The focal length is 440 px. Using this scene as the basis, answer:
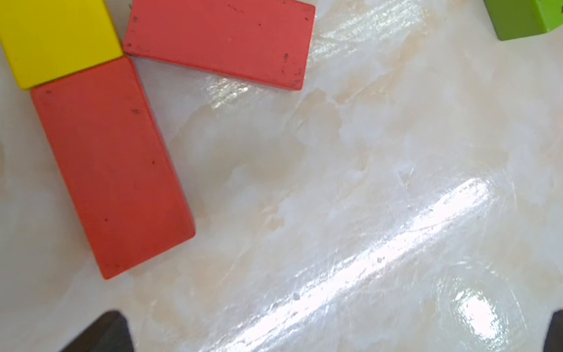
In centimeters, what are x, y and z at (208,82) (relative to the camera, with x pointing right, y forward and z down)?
(-2.6, 16.3, -3.3)

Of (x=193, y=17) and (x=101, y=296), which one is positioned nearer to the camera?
(x=193, y=17)

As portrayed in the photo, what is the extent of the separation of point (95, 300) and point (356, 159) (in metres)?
0.102

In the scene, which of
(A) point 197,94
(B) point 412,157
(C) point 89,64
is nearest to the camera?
(C) point 89,64

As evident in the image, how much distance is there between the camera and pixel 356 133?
0.177 meters

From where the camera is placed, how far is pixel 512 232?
0.200 m

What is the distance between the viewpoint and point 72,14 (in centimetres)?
13.8

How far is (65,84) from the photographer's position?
0.142 m

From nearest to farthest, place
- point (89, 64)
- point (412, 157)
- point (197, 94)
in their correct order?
point (89, 64)
point (197, 94)
point (412, 157)

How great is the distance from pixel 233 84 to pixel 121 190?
0.049 metres

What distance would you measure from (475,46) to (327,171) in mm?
86

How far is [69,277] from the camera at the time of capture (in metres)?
0.165

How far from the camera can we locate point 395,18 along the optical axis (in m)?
0.173

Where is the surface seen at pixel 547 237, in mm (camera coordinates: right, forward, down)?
(127, 204, 27)

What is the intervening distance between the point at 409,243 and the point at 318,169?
51 mm

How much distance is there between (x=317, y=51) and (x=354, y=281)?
0.088 metres

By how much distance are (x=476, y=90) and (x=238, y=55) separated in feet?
0.355

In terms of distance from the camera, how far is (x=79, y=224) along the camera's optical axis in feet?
0.532

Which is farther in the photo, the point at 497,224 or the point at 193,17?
the point at 497,224

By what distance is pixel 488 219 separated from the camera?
196mm

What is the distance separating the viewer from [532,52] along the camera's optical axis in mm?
188

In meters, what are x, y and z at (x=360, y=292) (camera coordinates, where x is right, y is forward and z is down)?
(0.033, 0.188, 0.043)
